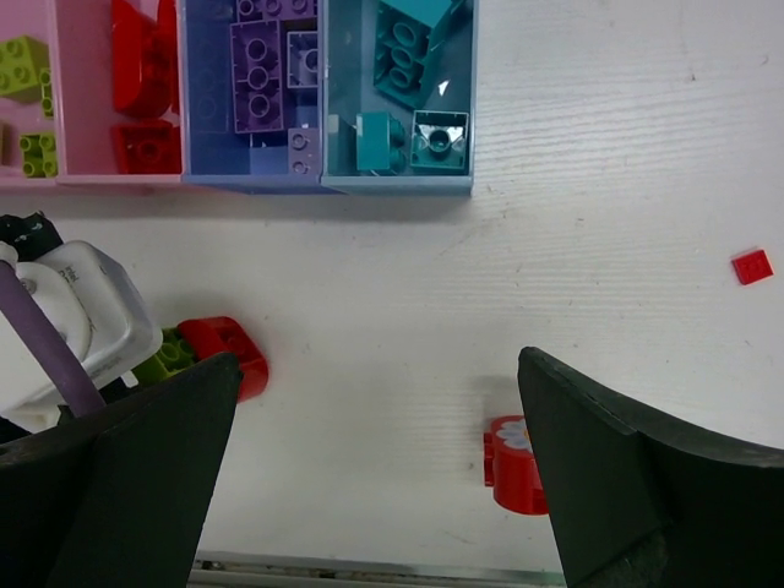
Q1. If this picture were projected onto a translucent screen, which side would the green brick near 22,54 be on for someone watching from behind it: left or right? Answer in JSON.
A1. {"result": "right"}

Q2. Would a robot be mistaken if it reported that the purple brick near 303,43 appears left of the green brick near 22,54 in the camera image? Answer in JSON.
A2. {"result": "yes"}

